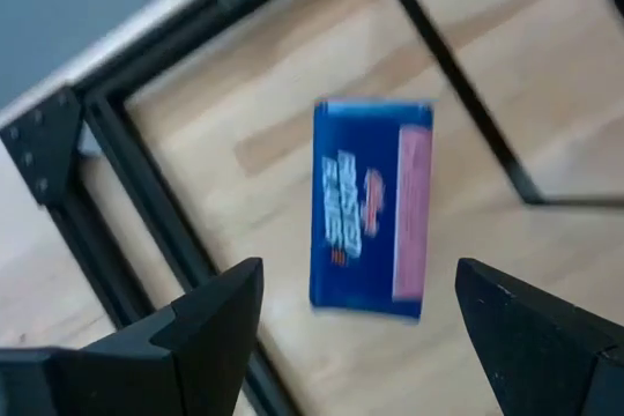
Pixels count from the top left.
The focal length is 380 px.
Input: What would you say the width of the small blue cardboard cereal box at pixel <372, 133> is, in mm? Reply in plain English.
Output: The small blue cardboard cereal box at pixel <372, 133> is roughly 38 mm across.
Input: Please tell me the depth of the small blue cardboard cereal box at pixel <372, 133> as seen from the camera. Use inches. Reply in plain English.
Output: From where the picture was taken, the small blue cardboard cereal box at pixel <372, 133> is about 4.8 in away.
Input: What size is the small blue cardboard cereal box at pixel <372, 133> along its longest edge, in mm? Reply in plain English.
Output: The span of the small blue cardboard cereal box at pixel <372, 133> along its longest direction is 69 mm.
